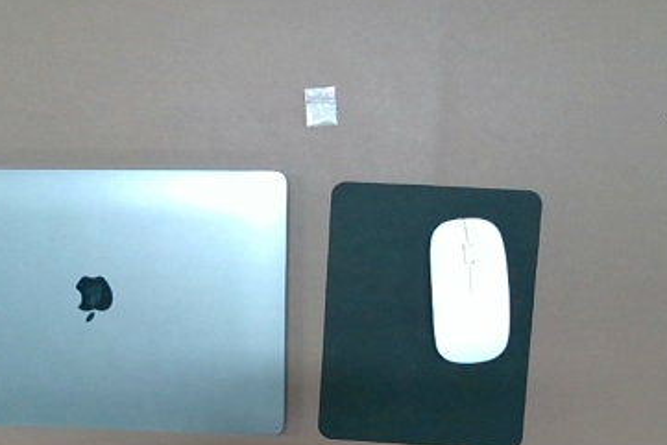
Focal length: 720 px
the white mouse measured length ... 11.1 cm
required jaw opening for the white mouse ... 5.8 cm
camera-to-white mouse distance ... 54.0 cm
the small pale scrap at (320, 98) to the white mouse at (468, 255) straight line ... 16.6 cm
